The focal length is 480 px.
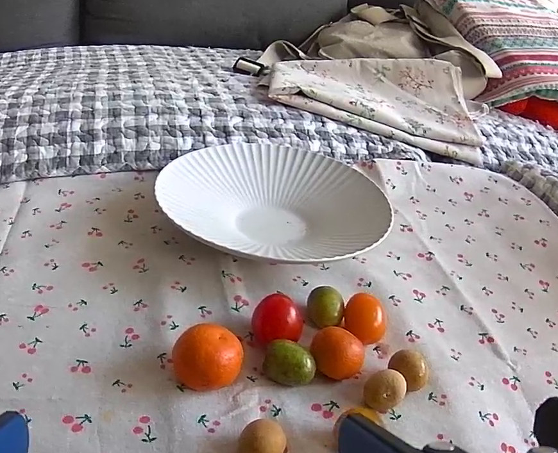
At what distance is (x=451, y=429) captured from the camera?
274mm

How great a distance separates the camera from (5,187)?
0.462 meters

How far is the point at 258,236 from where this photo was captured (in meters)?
0.431

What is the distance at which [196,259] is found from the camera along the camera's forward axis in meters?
0.390

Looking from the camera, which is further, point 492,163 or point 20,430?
point 492,163

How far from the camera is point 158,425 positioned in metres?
0.253

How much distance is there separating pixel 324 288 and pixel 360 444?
0.233 m

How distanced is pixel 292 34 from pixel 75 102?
0.565 meters

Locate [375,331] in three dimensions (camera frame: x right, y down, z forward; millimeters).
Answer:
(70, 72, 331)

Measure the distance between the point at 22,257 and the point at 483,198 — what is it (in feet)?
1.660

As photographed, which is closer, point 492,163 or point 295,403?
point 295,403

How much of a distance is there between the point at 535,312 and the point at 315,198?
0.242 m

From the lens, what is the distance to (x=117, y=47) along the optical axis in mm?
882

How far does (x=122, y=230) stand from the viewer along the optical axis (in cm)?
42.1

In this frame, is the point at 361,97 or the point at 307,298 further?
the point at 361,97

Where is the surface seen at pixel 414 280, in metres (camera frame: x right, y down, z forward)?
(0.121, 0.045, 0.413)

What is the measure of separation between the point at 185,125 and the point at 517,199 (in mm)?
409

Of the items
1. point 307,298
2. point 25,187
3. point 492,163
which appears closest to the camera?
point 307,298

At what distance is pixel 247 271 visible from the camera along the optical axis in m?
0.392

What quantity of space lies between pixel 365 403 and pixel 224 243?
167 mm

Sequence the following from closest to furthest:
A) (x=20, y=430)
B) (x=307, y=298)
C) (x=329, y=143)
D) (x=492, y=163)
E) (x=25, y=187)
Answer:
(x=20, y=430), (x=307, y=298), (x=25, y=187), (x=329, y=143), (x=492, y=163)

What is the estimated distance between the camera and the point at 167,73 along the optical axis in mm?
686

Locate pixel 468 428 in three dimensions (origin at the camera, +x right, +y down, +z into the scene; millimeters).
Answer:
(130, 124, 276)
